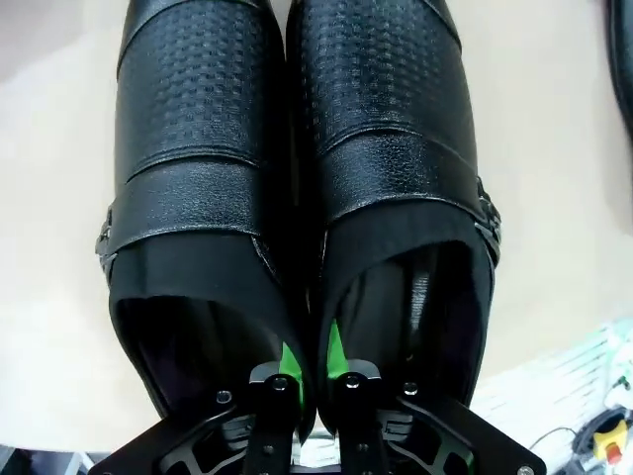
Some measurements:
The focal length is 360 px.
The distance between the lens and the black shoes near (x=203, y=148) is 0.11 m.
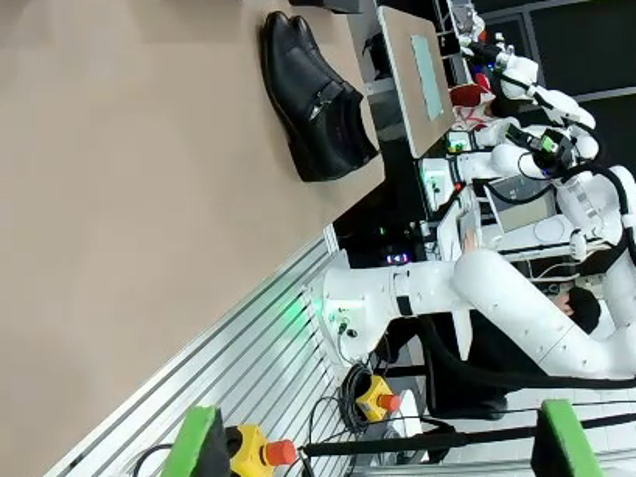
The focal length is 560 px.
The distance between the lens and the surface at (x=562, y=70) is 3.86 m.
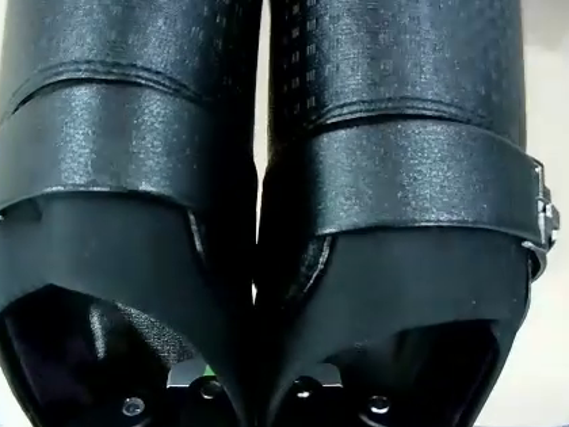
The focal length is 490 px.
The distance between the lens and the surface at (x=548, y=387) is 0.38 m.
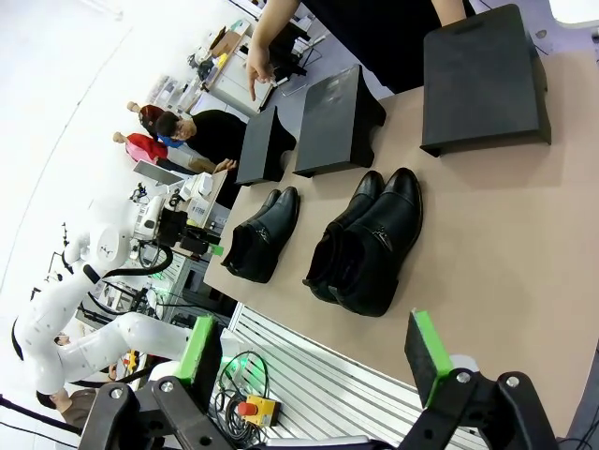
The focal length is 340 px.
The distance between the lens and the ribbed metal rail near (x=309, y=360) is 0.82 m.
